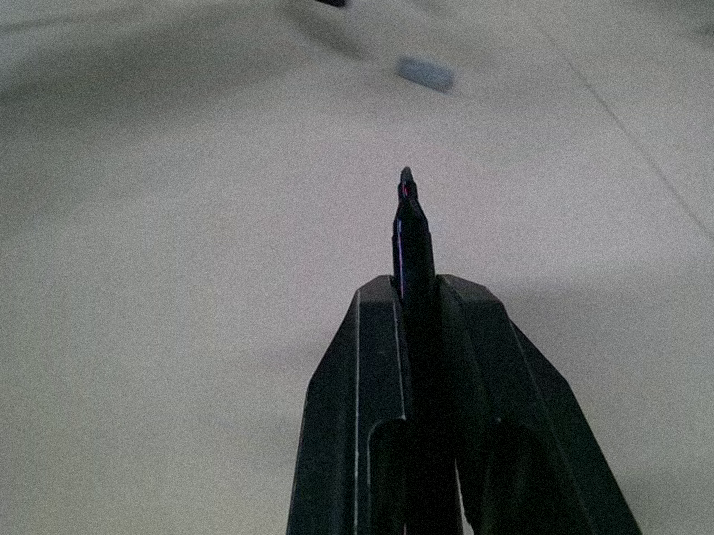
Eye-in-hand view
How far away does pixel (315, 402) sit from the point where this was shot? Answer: 2.5 in
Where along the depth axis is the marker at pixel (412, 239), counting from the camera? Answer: 3.7 in
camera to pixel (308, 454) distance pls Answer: 2.3 in
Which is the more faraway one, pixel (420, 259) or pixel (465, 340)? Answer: pixel (420, 259)
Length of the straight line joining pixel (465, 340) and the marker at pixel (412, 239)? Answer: 1.2 in
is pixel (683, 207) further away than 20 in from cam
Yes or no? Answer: no
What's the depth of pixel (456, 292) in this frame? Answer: 3.1 in
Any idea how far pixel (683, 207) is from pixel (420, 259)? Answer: 8.6 in
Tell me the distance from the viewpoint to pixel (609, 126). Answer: 10.5 in
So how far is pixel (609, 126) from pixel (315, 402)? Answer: 11.1 in
